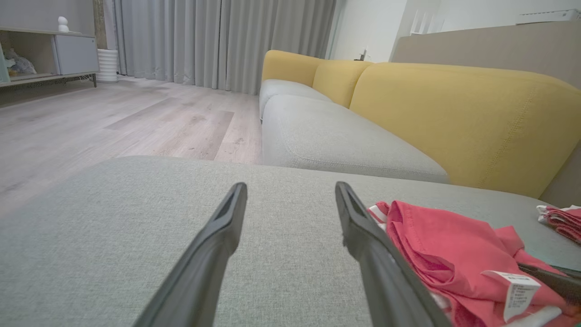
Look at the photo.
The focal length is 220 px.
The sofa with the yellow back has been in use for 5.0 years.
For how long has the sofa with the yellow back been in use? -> It has been in use for 5.0 years.
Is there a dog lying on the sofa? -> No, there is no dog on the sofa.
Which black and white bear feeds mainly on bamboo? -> The giant panda
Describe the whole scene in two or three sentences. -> A gripper's two dark fingers reach over a grey upholstered surface in a living room, with crumpled red fabric lying to the right. Behind it is a sofa with grey seating and a yellow back. Farther away are a pale wood floor, long grey curtains and a low cabinet on the left.
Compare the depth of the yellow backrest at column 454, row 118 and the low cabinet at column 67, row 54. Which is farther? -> low cabinet
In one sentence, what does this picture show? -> It shows a living room seen from a gripper's camera, with a grey and yellow sofa and some red fabric on a grey upholstered surface.
